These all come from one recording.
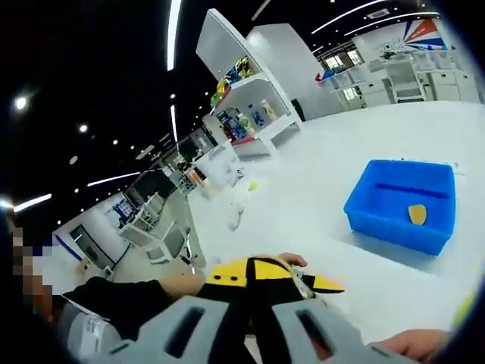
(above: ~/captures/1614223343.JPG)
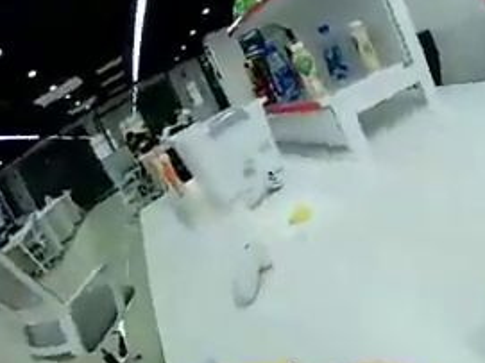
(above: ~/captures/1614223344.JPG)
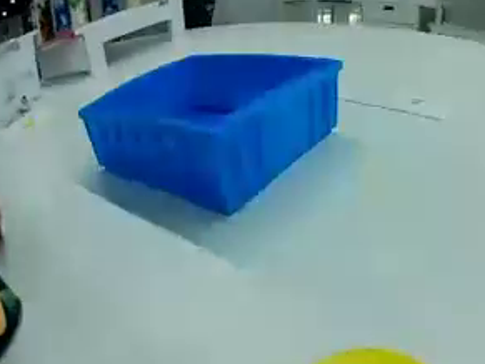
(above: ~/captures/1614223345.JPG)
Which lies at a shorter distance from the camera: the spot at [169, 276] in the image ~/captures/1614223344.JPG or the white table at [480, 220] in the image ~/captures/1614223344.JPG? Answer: Comparing the spot at [169, 276] in the image ~/captures/1614223344.JPG and the white table at [480, 220] in the image ~/captures/1614223344.JPG, the smaller distance from the camera belongs to the white table at [480, 220] in the image ~/captures/1614223344.JPG.
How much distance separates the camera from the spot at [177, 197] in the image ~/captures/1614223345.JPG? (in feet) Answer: The distance between the lens and the spot at [177, 197] in the image ~/captures/1614223345.JPG is 1 foot.
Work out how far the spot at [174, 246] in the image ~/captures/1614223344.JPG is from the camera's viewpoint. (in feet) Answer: The photo places the spot at [174, 246] in the image ~/captures/1614223344.JPG at a depth of 3 feet.
